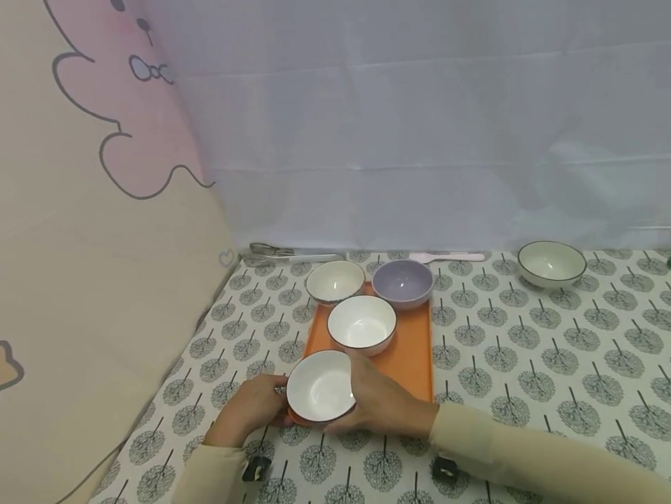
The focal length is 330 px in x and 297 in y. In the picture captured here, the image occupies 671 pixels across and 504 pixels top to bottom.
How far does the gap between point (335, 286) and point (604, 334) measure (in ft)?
1.520

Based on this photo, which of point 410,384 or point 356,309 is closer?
point 410,384

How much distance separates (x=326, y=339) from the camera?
0.583 metres

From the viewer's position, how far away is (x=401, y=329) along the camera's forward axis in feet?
1.910

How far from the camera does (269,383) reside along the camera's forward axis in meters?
0.474

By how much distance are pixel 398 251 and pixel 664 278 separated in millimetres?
493

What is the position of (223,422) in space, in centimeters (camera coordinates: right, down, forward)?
(-13.2, 22.4, 40.9)

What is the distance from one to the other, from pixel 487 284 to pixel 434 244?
148mm

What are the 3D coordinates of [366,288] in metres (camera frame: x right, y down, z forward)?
(0.061, 0.078, 0.634)

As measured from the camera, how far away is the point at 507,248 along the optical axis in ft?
2.220

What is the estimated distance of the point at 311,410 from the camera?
1.495 feet

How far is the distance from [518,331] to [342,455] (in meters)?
0.345

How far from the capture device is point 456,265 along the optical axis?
0.676 m

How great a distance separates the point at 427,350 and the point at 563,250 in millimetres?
327

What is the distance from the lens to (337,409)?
452mm

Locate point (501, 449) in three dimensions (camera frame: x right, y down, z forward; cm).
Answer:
(17.3, 22.9, 33.4)

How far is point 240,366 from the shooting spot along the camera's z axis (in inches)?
23.56

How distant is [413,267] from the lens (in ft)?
2.009

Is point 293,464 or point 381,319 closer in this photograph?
point 293,464

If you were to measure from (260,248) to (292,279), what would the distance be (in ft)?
0.462

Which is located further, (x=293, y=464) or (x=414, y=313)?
(x=414, y=313)
